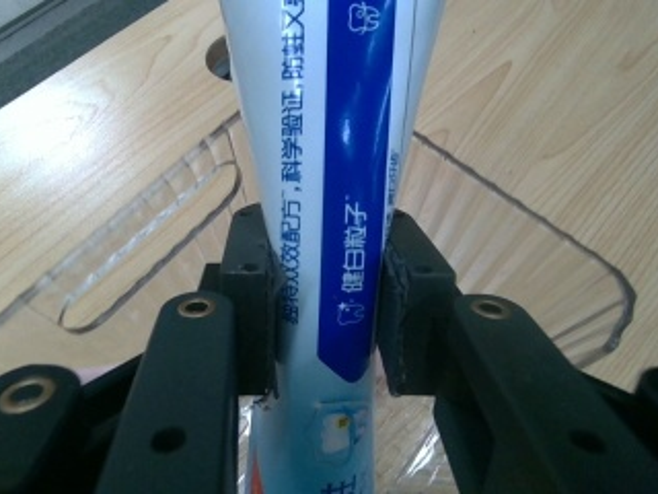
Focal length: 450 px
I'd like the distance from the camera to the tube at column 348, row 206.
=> ~8.2 centimetres
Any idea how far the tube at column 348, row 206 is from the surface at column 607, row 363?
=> ~16.8 centimetres
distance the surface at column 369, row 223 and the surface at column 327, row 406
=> ~3.6 centimetres
